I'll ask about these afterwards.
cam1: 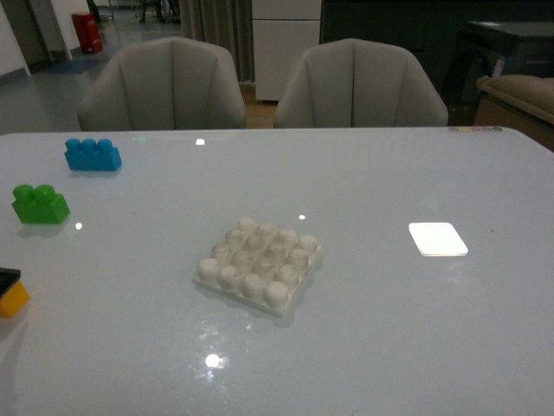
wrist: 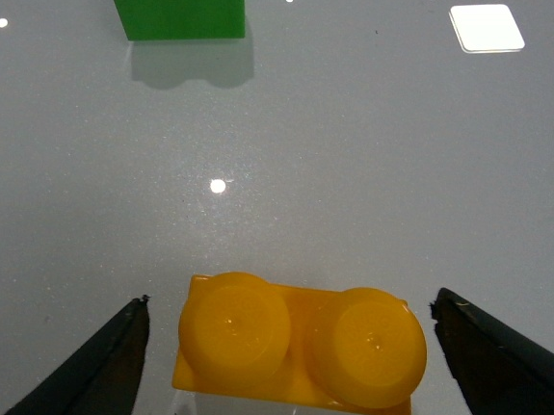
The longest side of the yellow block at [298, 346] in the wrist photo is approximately 5.8 cm.
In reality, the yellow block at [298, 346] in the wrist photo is 2.9 cm wide.
